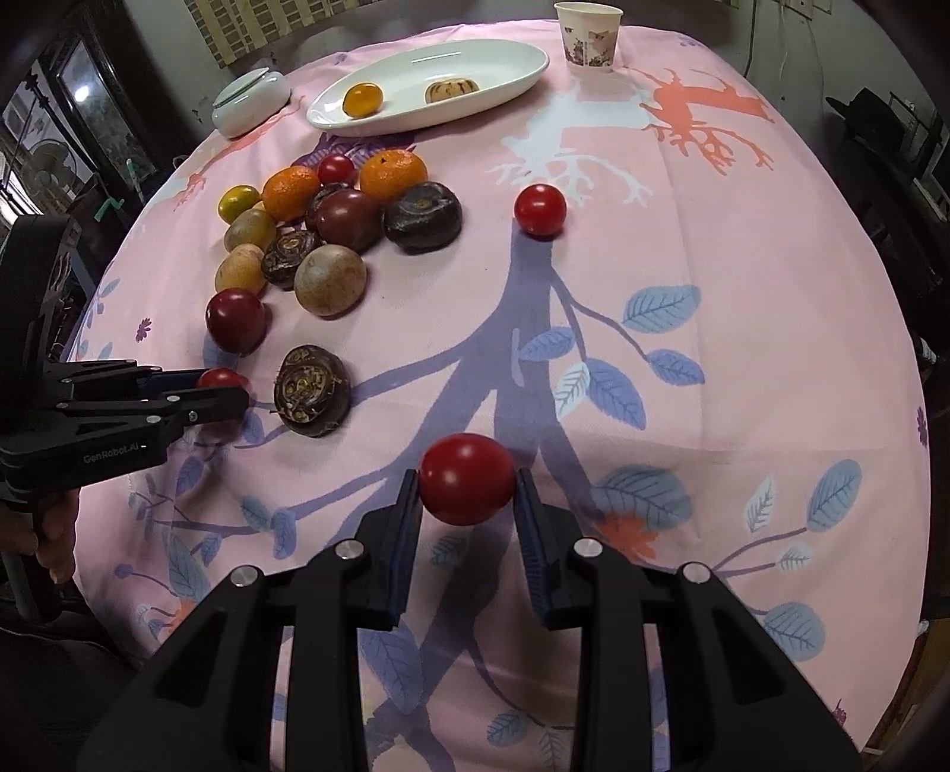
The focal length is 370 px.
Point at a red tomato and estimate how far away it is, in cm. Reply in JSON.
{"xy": [466, 472], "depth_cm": 10.3}
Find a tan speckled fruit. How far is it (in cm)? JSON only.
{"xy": [238, 272], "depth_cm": 19.1}
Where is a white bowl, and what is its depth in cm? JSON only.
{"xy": [252, 111], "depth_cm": 36.1}
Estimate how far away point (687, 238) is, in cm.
16.7
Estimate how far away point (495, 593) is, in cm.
12.3
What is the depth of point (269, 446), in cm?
17.0
